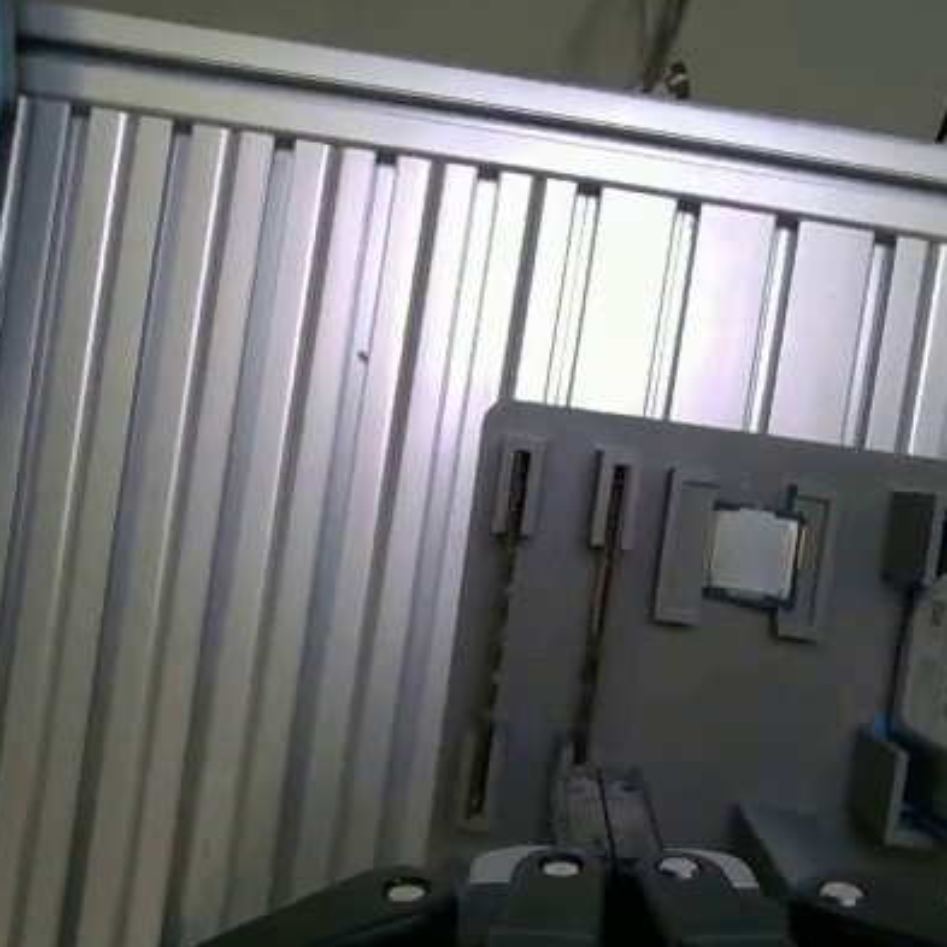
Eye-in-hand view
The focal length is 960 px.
Operator: Hey, how wide's the chip?
Robot: 3.1 cm.
Operator: Checking: how far is the ram at (598,622) from the grey holder at (721,721)?
Robot: 6.2 cm.
Operator: Depth estimate for the chip, please.
Robot: 35.7 cm.
